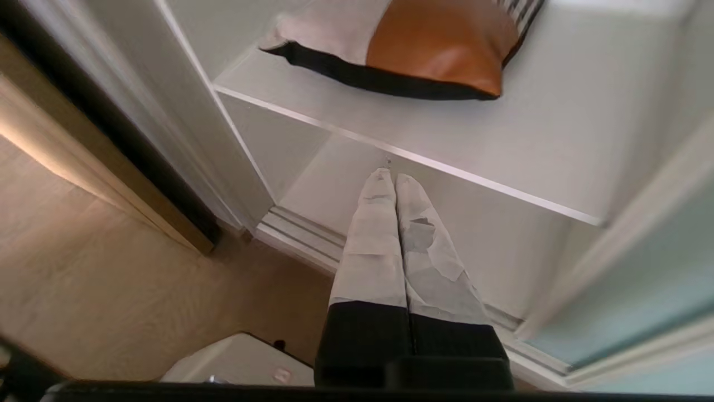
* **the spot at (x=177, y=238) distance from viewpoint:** 107.9 cm
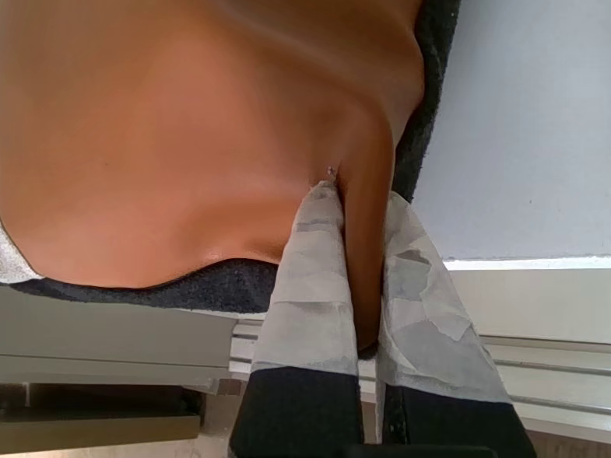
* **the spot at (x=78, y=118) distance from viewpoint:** 18.5 cm
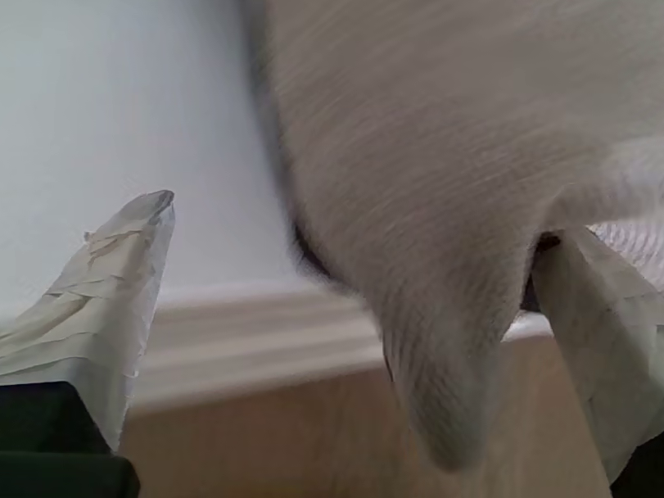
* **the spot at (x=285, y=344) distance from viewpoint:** 69.5 cm
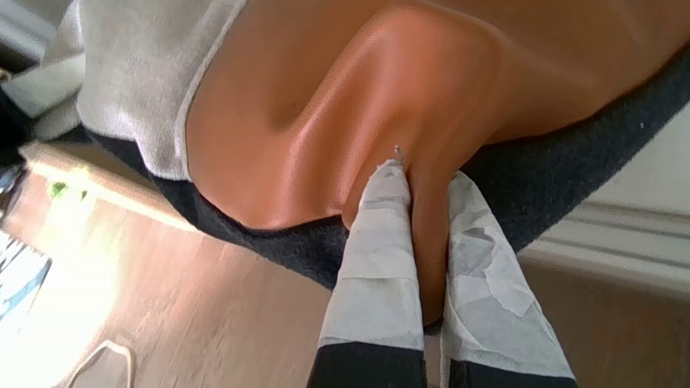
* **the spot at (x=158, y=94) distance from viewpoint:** 23.5 cm
